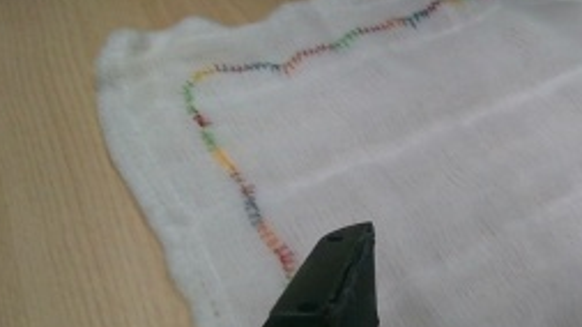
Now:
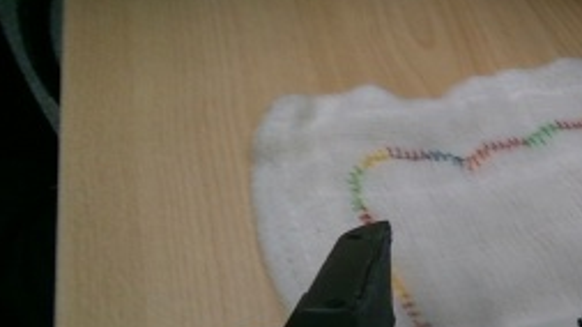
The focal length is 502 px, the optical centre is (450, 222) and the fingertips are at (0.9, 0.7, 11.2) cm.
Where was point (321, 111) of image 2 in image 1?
[154, 43]
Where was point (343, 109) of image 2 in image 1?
[173, 39]
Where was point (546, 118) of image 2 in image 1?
[349, 26]
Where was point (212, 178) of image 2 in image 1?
[59, 105]
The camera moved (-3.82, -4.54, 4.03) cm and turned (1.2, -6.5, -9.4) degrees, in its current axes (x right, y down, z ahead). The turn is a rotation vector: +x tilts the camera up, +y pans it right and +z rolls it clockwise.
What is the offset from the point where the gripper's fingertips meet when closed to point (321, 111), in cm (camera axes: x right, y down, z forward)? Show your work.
Same point in image 1: (154, 43)
Lens distortion: small
Without the rotation = (154, 43) rotated by (-1.2, 6.5, 9.4) degrees = (257, 25)
Shift in y = 25 - 111 = -86 px
Pixels from centre = 25 - 222 = -197 px
Depth = (focal length * move down - pixels from centre * move ahead) / shift = (502 * (-4.54) - (-197) * 4.03) / (-86) = (-2279.08 - (-793.91)) / (-86) = -1485.17 / (-86) = 17.3 cm
Right of the camera = (x - centre x) * depth / focal length = (321 - 450) * 17.3 / 502 = -4.4 cm
Down from the camera = (y - centre y) * depth / focal length = (111 - 222) * 17.3 / 502 = -3.8 cm
From the fingertips = (right, down, depth) - fingertips = (-4.4, -3.8, 17.3) - (0.9, 0.7, 11.2) = (-5.3, -4.5, 6.1) cm
Would the fingertips close on that exact spot? no
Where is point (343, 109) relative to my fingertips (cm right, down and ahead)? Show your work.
Same point in image 1: (173, 39)
Lens distortion: small
Without the rotation = (173, 39) rotated by (-1.2, 6.5, 9.4) degrees = (275, 24)
Shift in y = 24 - 109 = -85 px
Pixels from centre = 24 - 222 = -198 px
Depth = (focal length * move down - pixels from centre * move ahead) / shift = (502 * (-4.54) - (-198) * 4.03) / (-85) = (-2279.08 - (-797.94)) / (-85) = -1481.14 / (-85) = 17.4 cm
Right of the camera = (x - centre x) * depth / focal length = (343 - 450) * 17.4 / 502 = -3.7 cm
Down from the camera = (y - centre y) * depth / focal length = (109 - 222) * 17.4 / 502 = -3.9 cm
From the fingertips = (right, down, depth) - fingertips = (-3.7, -3.9, 17.4) - (0.9, 0.7, 11.2) = (-4.6, -4.6, 6.2) cm
Would the fingertips close on that exact spot? no
